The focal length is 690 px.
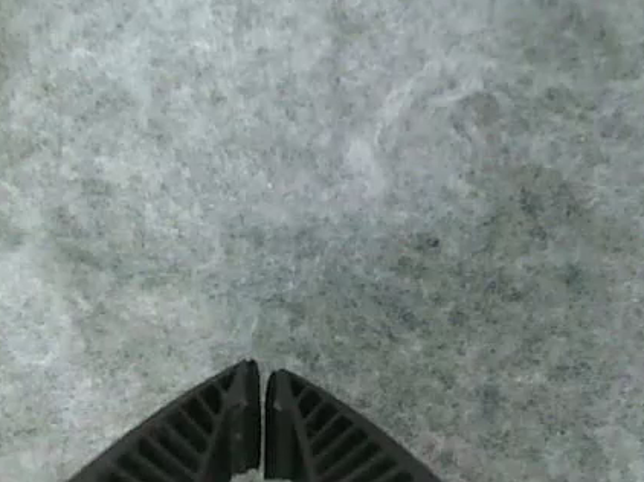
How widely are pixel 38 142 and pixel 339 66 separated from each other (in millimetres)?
62

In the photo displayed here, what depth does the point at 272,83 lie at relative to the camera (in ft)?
0.463

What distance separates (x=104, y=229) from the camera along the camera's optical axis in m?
0.137

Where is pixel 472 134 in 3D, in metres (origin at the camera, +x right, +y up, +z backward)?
(0.031, 0.022, -0.145)

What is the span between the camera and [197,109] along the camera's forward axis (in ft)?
0.457

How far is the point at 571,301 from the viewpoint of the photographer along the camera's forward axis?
14.7 centimetres

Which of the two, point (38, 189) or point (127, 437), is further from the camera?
point (38, 189)

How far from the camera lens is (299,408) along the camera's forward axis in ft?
0.386

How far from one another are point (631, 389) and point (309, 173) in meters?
0.083

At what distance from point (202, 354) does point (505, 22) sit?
0.093 metres

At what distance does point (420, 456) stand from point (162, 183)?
0.078 meters

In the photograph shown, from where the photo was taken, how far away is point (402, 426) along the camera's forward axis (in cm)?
14.3

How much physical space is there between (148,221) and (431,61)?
0.218 feet

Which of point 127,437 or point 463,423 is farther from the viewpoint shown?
point 463,423

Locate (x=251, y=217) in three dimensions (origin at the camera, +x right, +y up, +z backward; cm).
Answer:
(-1.4, 0.5, -14.0)

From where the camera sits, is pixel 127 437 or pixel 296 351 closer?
pixel 127 437

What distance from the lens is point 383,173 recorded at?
14.3 centimetres

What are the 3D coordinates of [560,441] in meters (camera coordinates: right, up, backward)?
(0.051, -0.043, -0.146)

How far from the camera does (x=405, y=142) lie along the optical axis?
0.144 meters

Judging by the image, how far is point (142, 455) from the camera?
10.1cm

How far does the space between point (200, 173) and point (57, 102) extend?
31 mm
